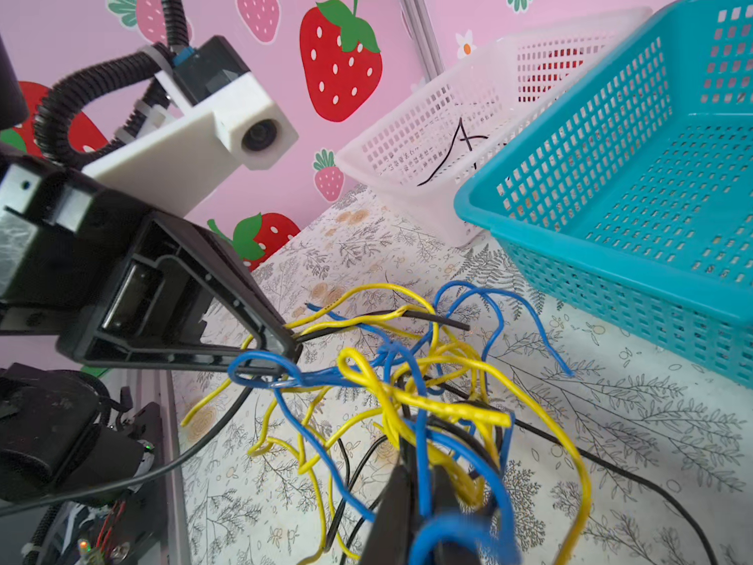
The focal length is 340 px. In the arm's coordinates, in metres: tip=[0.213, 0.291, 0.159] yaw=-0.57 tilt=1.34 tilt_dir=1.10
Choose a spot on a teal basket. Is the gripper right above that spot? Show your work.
Teal basket: at (695, 199)
Where the gripper would land: (416, 486)
Error right in the image ≈ 0.219 m
Error up in the image ≈ 0.240 m
Image right, in the arm's axes = (cos(yaw), sin(yaw)) = (cos(-0.57), sin(-0.57)) = (0.842, -0.540)
Image up, in the arm's axes = (-sin(yaw), cos(yaw)) = (0.540, 0.842)
Move = error right × image right + error up × image up = 0.219 × (0.842, -0.540) + 0.240 × (0.540, 0.842) = (0.314, 0.084) m
Target = tip + move = (0.213, 0.291) + (0.314, 0.084) = (0.527, 0.375) m
Length of the move = √(0.314² + 0.084²) = 0.325 m
Lined up (within 0.02 m)? 0.325 ≥ 0.02, so no
